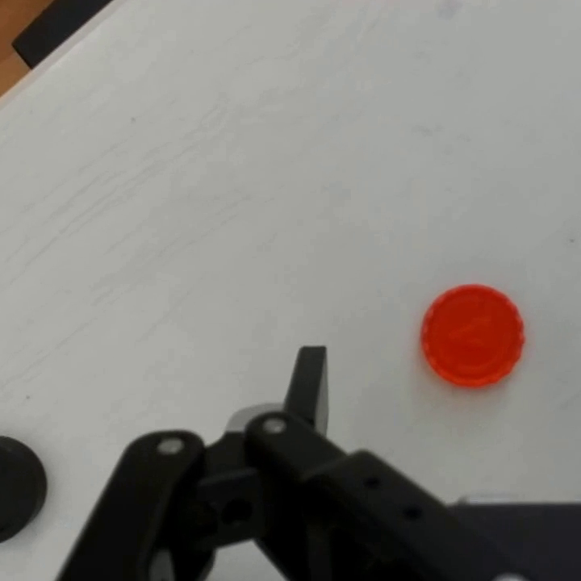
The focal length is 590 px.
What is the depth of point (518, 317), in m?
0.184
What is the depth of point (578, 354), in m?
0.188
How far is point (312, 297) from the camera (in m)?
0.183
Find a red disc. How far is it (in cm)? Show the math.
Position in the image: (474, 336)
Edge pixels: (423, 319), (521, 352)
Apparent span = sqrt((521 - 423)**2 + (352 - 319)**2) = 103 px
Real span ~ 3.2 cm
Distance = focal length * real span / apparent span = 590 * 3.2 / 103 = 18.3 cm
